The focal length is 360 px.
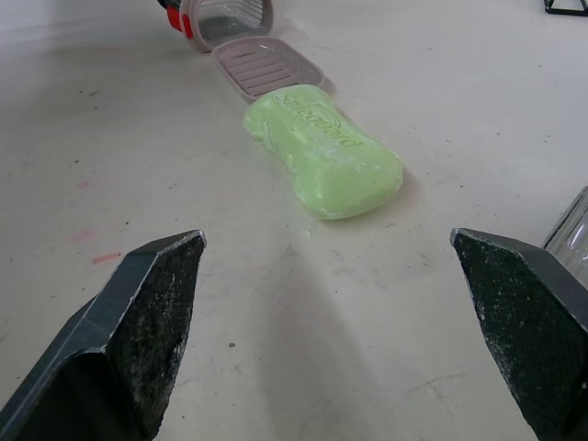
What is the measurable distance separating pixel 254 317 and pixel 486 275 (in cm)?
8.1

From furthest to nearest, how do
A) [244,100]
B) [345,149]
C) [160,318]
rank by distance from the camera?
[244,100], [345,149], [160,318]

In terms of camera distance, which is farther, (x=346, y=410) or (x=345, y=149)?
(x=345, y=149)

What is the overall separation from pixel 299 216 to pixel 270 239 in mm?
19

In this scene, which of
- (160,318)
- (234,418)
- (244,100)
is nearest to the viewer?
(160,318)

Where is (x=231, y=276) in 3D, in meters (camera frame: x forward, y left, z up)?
(0.147, 0.026, -0.022)

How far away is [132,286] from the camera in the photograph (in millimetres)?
65

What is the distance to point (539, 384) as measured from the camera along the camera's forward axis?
2.64 inches

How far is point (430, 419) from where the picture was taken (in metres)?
0.108

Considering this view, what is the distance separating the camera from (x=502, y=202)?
0.172 meters

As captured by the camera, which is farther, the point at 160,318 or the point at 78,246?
the point at 78,246

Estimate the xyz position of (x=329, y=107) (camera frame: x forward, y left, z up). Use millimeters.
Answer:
(183, -17, 58)

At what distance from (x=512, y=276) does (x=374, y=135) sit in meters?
0.149

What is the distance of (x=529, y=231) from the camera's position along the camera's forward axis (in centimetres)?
15.8

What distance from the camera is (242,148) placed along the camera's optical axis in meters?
0.209

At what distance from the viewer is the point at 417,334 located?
12.7 centimetres

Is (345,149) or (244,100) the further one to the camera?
(244,100)

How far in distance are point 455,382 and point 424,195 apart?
9.1cm

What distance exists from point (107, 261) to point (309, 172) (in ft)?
0.312

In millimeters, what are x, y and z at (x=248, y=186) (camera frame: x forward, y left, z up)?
(186, 24, 18)

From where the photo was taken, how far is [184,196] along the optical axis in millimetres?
181

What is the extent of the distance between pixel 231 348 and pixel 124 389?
0.224 feet

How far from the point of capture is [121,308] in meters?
0.061
